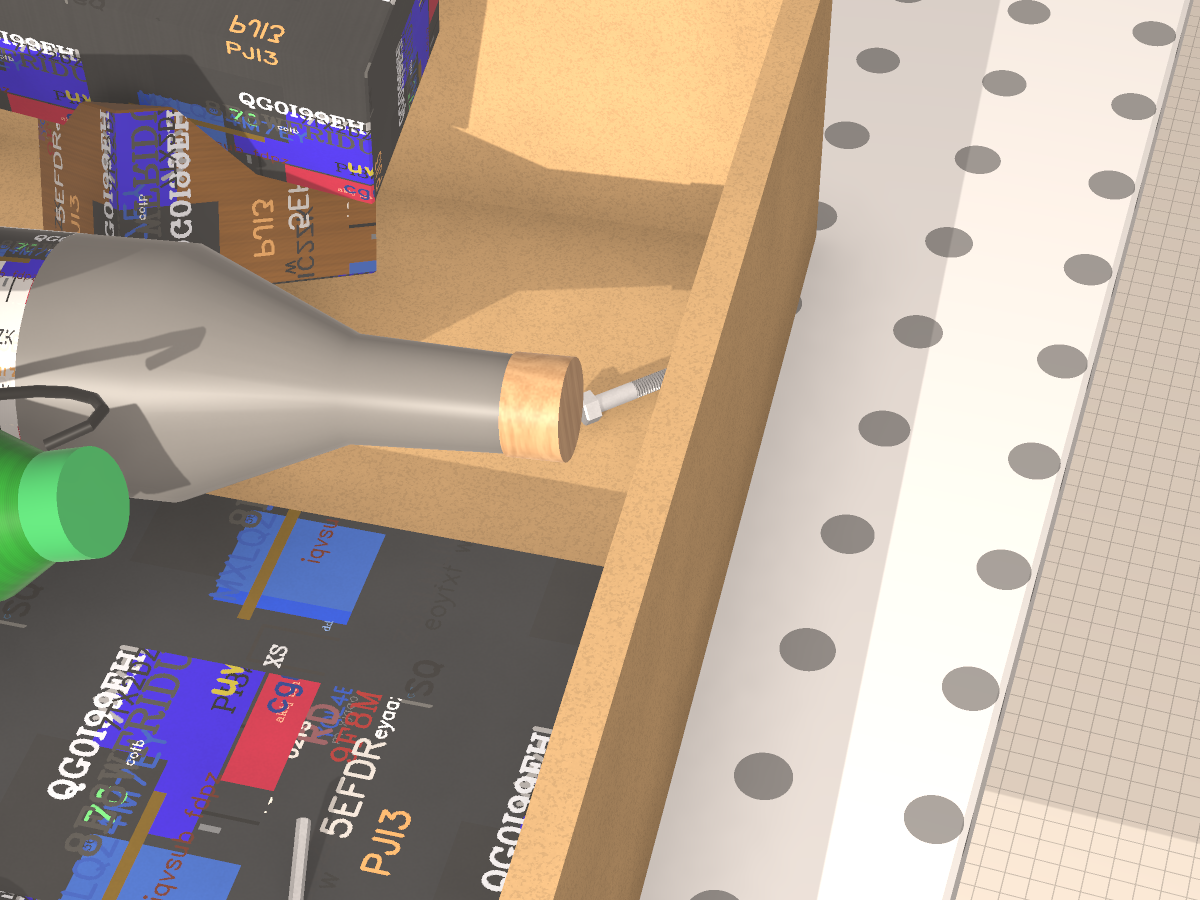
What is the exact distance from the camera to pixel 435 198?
0.85 metres

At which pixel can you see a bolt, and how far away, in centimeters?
[619, 396], 76.9 centimeters

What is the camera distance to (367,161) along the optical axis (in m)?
0.73

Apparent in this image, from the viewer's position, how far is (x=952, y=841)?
65.6 cm

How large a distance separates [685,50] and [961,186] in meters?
0.13

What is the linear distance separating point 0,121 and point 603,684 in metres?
0.44

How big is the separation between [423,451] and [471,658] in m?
0.11

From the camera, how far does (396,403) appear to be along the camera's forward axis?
66.5 cm

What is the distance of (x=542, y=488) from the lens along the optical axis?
2.460 ft

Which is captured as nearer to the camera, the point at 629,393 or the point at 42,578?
the point at 42,578

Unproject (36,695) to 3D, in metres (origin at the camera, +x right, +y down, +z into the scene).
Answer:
(-0.158, 0.069, 0.665)

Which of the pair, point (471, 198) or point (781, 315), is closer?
point (781, 315)

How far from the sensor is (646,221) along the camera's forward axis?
33.03 inches

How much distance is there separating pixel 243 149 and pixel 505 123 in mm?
114

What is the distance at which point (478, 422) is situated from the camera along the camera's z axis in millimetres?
662

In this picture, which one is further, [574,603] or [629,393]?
[629,393]

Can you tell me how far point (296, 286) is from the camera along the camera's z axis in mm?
820

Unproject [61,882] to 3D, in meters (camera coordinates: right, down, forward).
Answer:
(-0.141, 0.113, 0.620)
